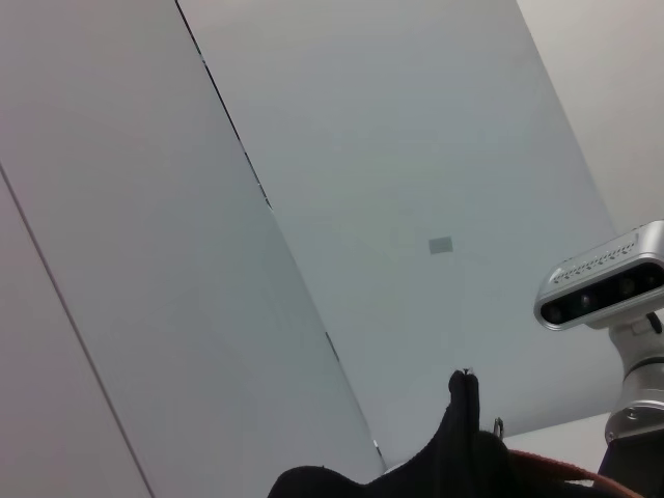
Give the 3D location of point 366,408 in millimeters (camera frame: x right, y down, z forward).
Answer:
(60, 227, 918)

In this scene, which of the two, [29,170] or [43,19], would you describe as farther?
[43,19]

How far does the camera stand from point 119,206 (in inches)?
24.81

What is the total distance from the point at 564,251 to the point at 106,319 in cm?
55.5

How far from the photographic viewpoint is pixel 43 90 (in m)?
0.596

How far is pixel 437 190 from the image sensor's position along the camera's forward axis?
0.837 m

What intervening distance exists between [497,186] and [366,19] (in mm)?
275

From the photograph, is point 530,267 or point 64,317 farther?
point 530,267

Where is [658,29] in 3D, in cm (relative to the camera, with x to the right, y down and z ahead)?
(43.7, -29.3, 83.6)

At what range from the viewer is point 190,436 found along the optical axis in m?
0.599

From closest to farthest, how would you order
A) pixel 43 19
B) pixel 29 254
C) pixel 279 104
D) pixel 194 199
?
pixel 29 254
pixel 43 19
pixel 194 199
pixel 279 104

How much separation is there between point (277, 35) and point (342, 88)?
11.6 cm

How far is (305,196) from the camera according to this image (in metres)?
0.889

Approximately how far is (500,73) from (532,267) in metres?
0.249

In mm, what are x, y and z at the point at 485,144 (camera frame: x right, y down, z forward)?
(204, -137, 810)

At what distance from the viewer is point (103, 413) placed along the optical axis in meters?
0.522

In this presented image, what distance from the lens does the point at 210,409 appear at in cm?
63.7

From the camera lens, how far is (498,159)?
2.653 ft

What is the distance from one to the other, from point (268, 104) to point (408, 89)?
0.641ft

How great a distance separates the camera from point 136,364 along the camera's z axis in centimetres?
57.2

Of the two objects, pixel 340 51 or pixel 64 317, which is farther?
pixel 340 51

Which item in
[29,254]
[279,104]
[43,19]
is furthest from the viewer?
[279,104]

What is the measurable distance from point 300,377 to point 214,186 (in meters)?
0.268
